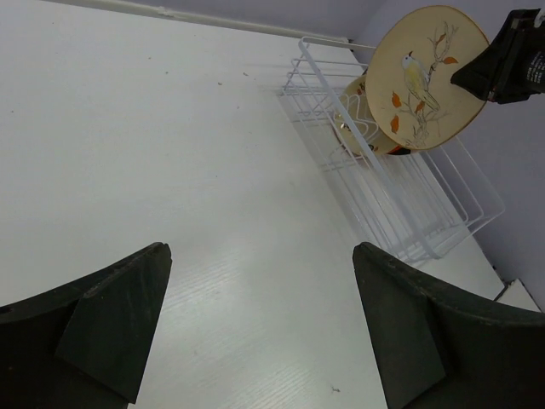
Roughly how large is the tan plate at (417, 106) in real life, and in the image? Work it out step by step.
Actual size: about 18.8 cm
Opposite edges: (386, 35), (471, 120)
Size in the image = sqrt((471 - 386)^2 + (120 - 35)^2) = 120 px
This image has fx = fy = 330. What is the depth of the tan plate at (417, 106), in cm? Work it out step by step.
Distance from the camera = focal length * actual size / size in the image = 330 * 18.8 / 120 = 51.7 cm
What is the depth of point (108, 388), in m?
0.10
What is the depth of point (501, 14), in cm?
67.2
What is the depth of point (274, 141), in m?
0.55
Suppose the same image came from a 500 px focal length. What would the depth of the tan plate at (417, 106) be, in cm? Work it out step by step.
Distance from the camera = focal length * actual size / size in the image = 500 * 18.8 / 120 = 78.3 cm
